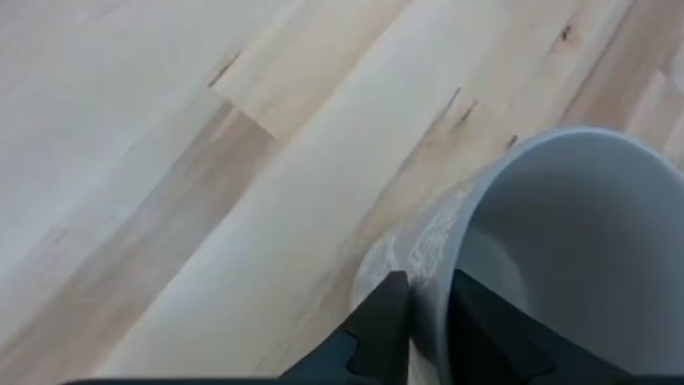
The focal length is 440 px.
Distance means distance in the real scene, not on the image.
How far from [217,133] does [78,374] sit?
0.10m

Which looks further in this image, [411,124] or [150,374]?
[411,124]

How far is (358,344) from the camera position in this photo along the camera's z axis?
6.7cm

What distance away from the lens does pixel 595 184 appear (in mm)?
124

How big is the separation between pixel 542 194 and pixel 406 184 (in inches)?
2.74

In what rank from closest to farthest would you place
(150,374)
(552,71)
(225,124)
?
(150,374) → (225,124) → (552,71)

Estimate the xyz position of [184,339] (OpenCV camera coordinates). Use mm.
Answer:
(-58, 55, 168)

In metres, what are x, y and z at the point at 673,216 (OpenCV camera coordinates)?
(0.093, 0.007, 0.115)

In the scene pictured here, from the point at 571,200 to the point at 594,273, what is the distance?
2.8 cm

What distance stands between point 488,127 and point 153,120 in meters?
0.15

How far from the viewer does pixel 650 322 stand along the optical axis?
12.3 centimetres

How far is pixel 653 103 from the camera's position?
238mm

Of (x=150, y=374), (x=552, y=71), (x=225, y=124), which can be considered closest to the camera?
(x=150, y=374)

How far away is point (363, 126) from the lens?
0.654ft

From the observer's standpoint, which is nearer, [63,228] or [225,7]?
[63,228]

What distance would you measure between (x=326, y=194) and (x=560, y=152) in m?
0.10

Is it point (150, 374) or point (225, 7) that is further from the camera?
point (225, 7)

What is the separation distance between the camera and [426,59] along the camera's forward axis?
0.697 ft

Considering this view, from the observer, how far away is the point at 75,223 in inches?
6.65

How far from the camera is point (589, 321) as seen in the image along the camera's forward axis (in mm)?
141

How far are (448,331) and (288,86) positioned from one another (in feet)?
0.44

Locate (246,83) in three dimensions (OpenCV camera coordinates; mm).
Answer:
(-39, -45, 192)

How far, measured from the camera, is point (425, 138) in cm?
20.4
